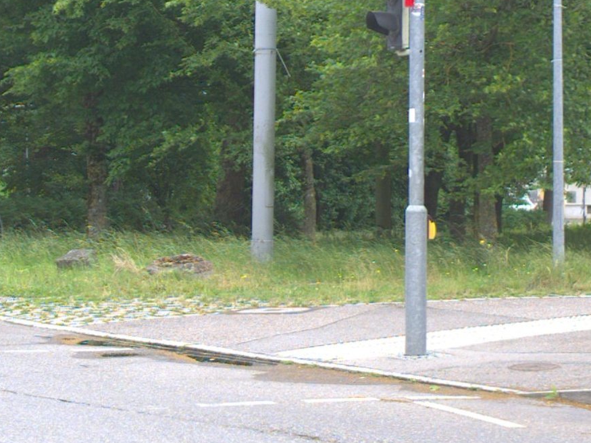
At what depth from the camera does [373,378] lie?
1604 centimetres

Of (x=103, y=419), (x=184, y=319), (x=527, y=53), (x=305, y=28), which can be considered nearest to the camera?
(x=103, y=419)

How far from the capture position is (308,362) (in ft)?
56.4

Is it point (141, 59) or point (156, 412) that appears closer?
point (156, 412)

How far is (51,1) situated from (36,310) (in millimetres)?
11763

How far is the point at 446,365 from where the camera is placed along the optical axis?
54.9ft

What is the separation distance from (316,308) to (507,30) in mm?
4878

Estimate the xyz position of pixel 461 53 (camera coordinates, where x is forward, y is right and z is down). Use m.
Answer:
(24.88, 1.77, -1.79)

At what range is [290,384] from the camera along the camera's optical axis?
15.7 m

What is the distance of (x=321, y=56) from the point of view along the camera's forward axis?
2951 centimetres

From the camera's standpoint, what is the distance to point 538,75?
25.0 m

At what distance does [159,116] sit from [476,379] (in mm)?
15992

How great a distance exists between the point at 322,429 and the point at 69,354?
544 centimetres

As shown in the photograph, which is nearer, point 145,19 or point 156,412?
point 156,412

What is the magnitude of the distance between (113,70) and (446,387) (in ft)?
52.1

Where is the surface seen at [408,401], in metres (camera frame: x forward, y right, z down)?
(14.65, 0.71, 1.13)

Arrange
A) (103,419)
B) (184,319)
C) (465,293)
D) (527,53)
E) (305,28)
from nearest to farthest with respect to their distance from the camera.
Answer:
(103,419) < (184,319) < (465,293) < (527,53) < (305,28)

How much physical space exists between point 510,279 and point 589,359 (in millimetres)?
6377

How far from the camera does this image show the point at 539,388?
15.4 metres

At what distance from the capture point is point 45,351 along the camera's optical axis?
59.8 ft

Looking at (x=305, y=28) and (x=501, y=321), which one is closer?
(x=501, y=321)

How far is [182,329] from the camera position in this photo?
19930 millimetres

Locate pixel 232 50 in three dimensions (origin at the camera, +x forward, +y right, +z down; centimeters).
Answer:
(2935, -80, -214)
